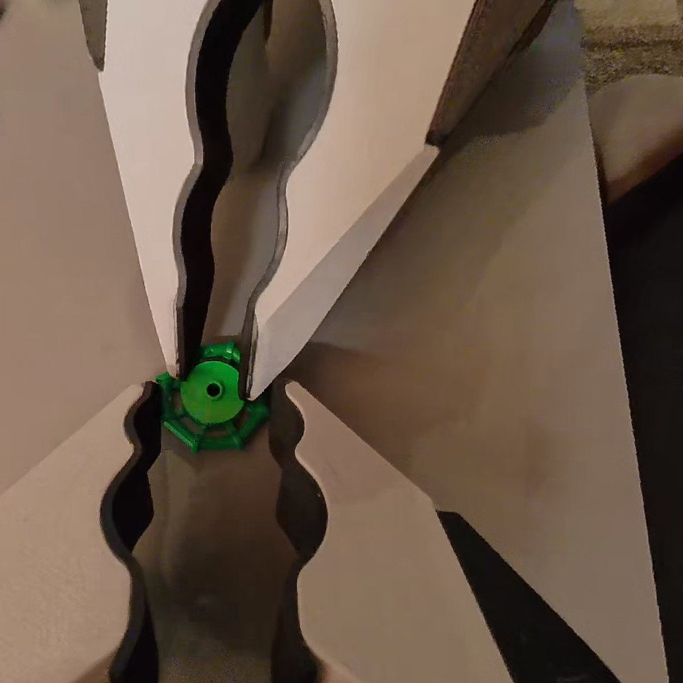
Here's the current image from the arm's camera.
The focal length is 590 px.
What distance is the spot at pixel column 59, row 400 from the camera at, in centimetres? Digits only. 14.4
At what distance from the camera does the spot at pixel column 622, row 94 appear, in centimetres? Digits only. 33.5
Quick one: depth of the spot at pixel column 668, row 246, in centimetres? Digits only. 19.5
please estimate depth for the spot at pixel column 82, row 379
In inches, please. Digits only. 5.8
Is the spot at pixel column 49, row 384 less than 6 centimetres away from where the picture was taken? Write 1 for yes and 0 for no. 0
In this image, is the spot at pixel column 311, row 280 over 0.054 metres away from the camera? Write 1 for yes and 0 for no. 1
